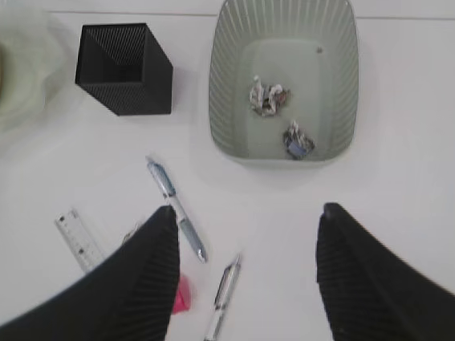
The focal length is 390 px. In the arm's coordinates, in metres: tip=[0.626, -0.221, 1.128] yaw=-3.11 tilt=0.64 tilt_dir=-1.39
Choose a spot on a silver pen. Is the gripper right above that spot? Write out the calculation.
Silver pen: at (230, 273)
Spot straight below the gripper: (272, 214)
Gap right in the image ≈ -0.048 m
Gap up in the image ≈ -0.064 m
Image right, in the arm's axes = (cos(yaw), sin(yaw)) = (cos(-3.11), sin(-3.11)) = (-1.000, -0.032)
Image up, in the arm's axes = (-sin(yaw), cos(yaw)) = (0.032, -1.000)
Move = gap right × image right + gap up × image up = -0.048 × (-1.000, -0.032) + (-0.064) × (0.032, -1.000) = (0.046, 0.066) m
New position = tip + move = (0.626, -0.221) + (0.046, 0.066) = (0.672, -0.155) m
Distance to move = √(0.046² + 0.066²) = 0.080 m
Lined up (within 0.02 m)? 0.080 ≥ 0.02, so no
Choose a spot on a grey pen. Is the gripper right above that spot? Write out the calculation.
Grey pen: at (157, 172)
Spot straight below the gripper: (272, 214)
Gap right in the image ≈ -0.139 m
Gap up in the image ≈ 0.052 m
Image right, in the arm's axes = (cos(yaw), sin(yaw)) = (cos(-3.11), sin(-3.11)) = (-1.000, -0.032)
Image up, in the arm's axes = (-sin(yaw), cos(yaw)) = (0.032, -1.000)
Move = gap right × image right + gap up × image up = -0.139 × (-1.000, -0.032) + 0.052 × (0.032, -1.000) = (0.141, -0.048) m
New position = tip + move = (0.626, -0.221) + (0.141, -0.048) = (0.767, -0.269) m
Distance to move = √(0.141² + (-0.048)²) = 0.149 m
Lined up (within 0.02 m)? 0.149 ≥ 0.02, so no
